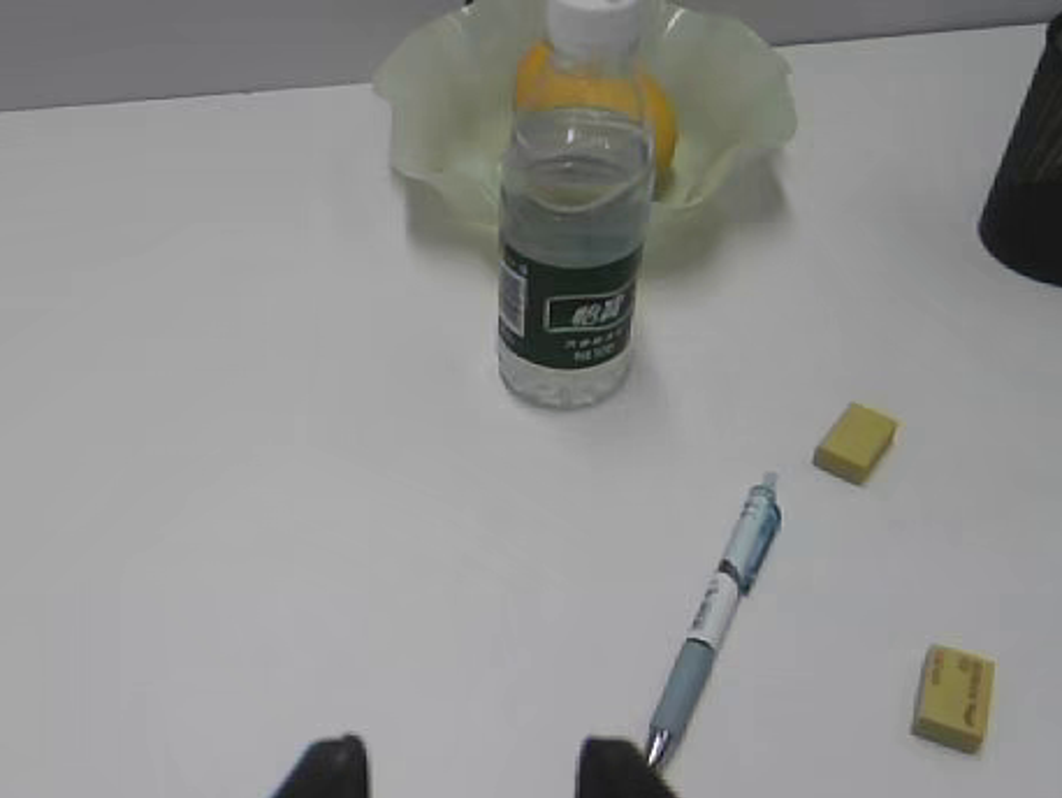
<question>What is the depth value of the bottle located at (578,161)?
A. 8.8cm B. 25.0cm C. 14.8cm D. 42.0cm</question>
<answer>D. 42.0cm</answer>
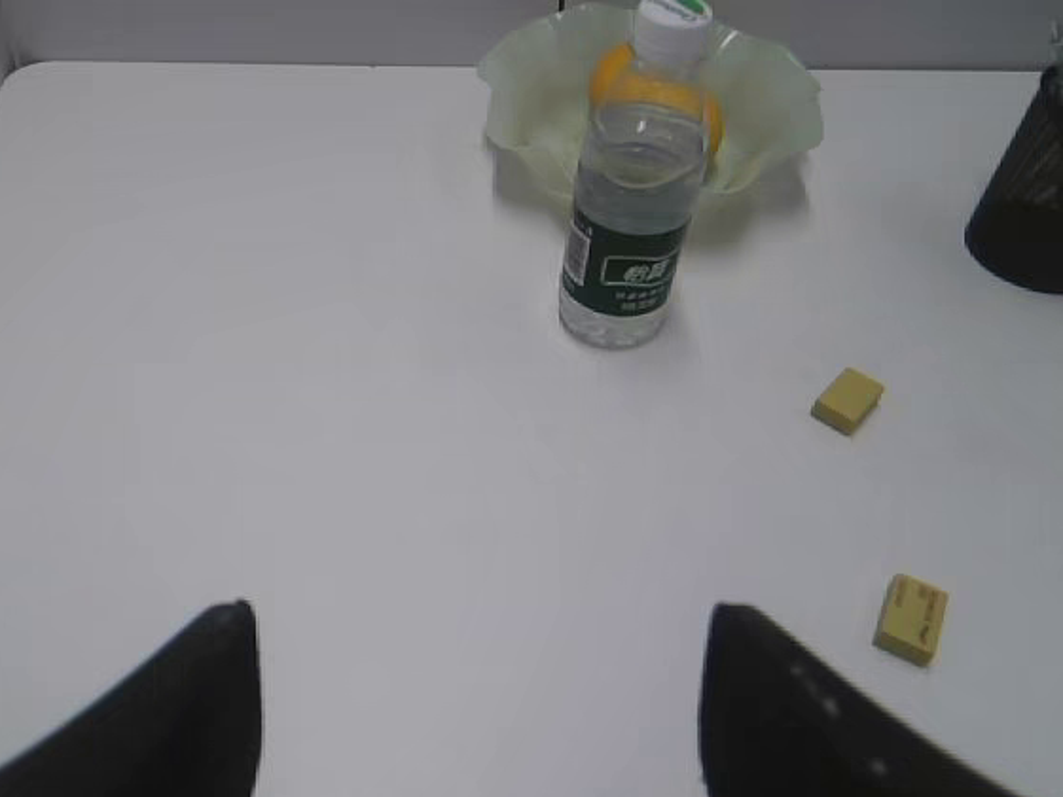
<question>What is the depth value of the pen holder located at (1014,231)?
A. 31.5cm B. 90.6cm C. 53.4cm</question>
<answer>C. 53.4cm</answer>
